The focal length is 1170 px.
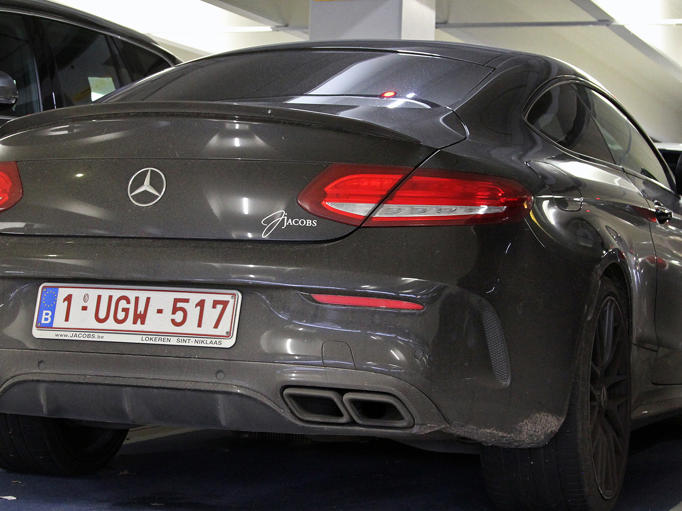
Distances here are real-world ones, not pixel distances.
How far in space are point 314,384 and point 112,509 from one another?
3.29 feet

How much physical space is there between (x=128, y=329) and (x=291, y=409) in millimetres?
459

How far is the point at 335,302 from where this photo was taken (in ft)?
9.12

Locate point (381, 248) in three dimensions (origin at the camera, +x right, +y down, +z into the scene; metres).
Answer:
(0.10, -0.02, 2.79)

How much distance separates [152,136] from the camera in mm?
3026

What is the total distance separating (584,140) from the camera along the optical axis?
3850 mm

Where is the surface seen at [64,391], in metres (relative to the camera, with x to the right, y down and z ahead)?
(-0.71, 0.35, 2.99)

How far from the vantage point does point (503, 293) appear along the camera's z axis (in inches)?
114

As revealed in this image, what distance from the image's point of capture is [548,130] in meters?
3.57

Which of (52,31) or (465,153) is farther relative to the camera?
(52,31)

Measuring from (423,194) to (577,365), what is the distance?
0.67 meters

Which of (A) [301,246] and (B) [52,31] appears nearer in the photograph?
(A) [301,246]

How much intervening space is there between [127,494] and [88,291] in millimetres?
958

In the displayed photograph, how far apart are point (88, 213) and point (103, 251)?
0.12 metres

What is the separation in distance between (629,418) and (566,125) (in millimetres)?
942

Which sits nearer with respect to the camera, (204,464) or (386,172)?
(386,172)

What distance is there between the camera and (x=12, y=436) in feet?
12.3

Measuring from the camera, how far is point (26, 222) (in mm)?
3062

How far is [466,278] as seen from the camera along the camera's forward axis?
282 cm

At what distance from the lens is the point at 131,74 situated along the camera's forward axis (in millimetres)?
5899

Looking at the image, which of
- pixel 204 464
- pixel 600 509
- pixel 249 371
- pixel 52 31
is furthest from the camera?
pixel 52 31

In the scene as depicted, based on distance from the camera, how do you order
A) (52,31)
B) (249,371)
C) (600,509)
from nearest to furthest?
(249,371) → (600,509) → (52,31)

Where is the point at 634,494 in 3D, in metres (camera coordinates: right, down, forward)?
(0.99, 0.80, 3.98)
